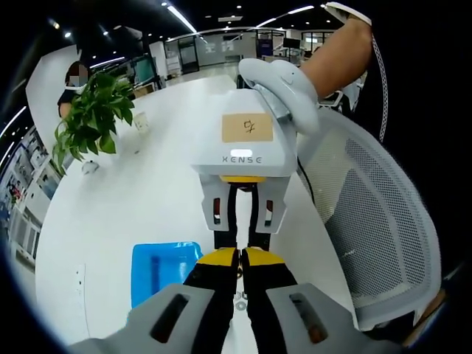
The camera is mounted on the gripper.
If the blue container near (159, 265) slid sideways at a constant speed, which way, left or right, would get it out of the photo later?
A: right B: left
A
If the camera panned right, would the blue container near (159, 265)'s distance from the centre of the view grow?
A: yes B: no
A
